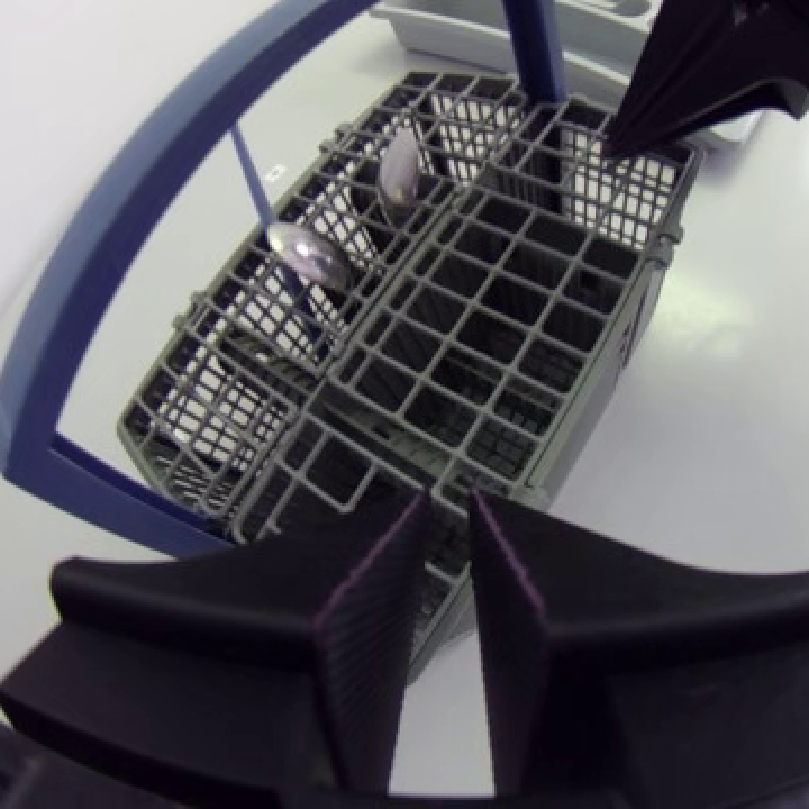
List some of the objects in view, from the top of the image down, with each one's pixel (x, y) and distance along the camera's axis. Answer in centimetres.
- metal spoon: [398, 174]; 16.3 cm
- metal spoon: [311, 255]; 15.5 cm

